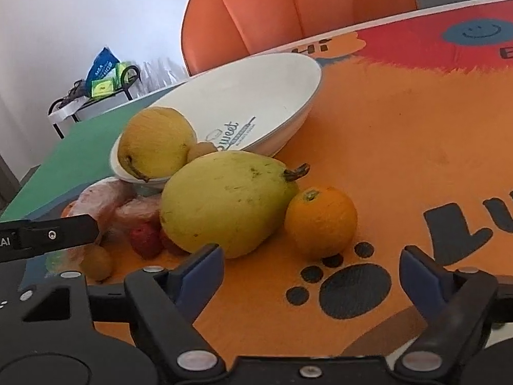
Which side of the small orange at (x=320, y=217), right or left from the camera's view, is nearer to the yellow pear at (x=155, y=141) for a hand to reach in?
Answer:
Left.
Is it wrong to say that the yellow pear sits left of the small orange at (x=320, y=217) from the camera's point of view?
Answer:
No.
